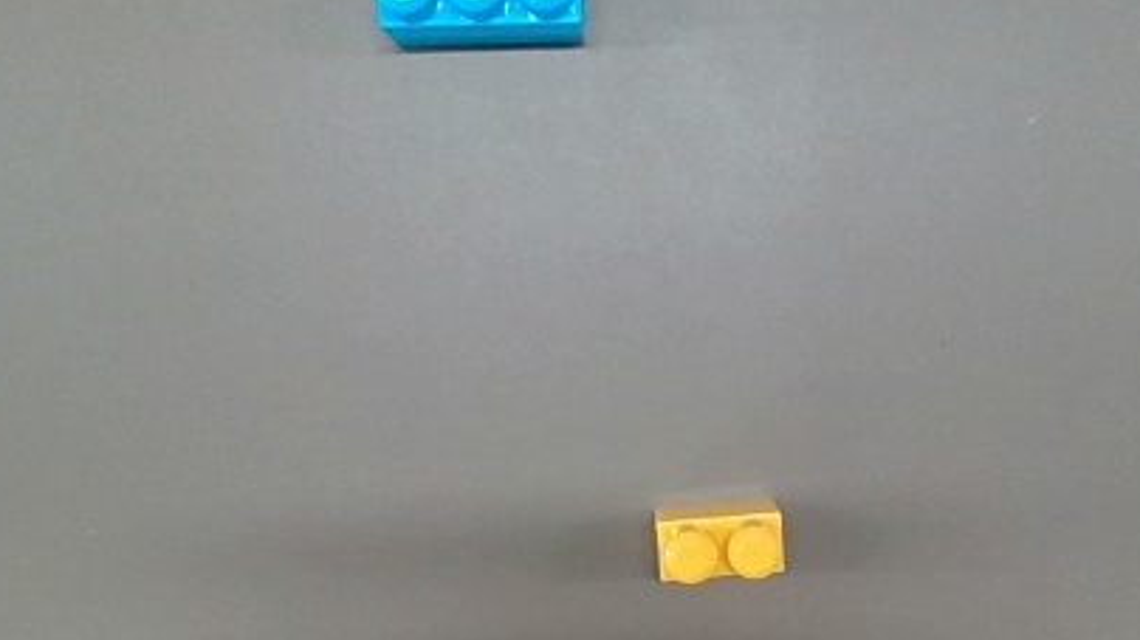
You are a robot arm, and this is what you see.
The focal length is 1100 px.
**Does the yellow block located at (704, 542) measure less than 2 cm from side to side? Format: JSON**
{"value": false}

